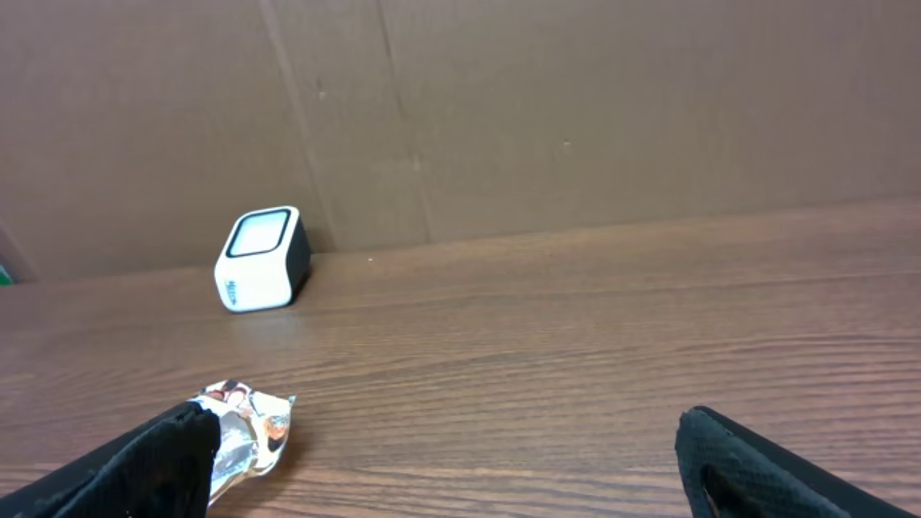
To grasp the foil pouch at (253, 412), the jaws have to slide left.
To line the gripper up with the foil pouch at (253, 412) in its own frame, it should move 15.4 centimetres left and 18.2 centimetres down.
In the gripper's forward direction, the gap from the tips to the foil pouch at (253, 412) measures 19.8 centimetres.
